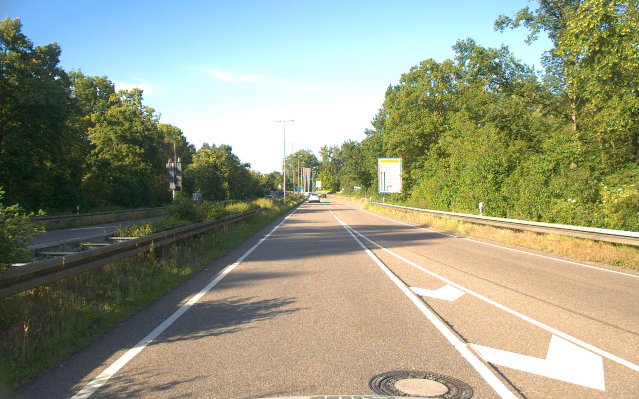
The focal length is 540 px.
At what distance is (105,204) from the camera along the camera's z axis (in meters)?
47.6

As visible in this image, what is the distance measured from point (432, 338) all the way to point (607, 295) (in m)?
4.49

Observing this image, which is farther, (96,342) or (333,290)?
(333,290)

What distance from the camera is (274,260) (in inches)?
512

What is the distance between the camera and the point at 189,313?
7226 mm

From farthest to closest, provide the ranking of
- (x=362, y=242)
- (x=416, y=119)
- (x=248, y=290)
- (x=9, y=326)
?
1. (x=416, y=119)
2. (x=362, y=242)
3. (x=248, y=290)
4. (x=9, y=326)

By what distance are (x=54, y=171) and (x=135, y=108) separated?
2327 centimetres

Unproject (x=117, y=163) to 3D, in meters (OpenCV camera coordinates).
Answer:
(-18.81, -2.85, 48.89)

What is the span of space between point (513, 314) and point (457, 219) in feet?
55.4

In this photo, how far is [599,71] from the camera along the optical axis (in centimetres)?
3518

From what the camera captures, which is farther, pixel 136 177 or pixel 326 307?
pixel 136 177

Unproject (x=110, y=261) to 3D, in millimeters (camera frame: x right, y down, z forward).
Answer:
(-3460, 1006, 8698)

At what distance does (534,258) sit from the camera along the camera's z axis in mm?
14621

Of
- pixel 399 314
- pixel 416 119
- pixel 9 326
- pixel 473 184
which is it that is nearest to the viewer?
pixel 9 326

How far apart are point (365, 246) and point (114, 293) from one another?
10.2 meters

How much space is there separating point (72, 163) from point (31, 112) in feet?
24.7

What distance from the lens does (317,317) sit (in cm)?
701

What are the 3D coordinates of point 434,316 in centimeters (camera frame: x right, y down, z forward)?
(145, 152, 711)

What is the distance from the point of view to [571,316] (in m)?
7.23

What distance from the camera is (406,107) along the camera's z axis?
48.7 m

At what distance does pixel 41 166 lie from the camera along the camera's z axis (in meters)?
40.1

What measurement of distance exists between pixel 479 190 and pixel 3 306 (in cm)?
2602
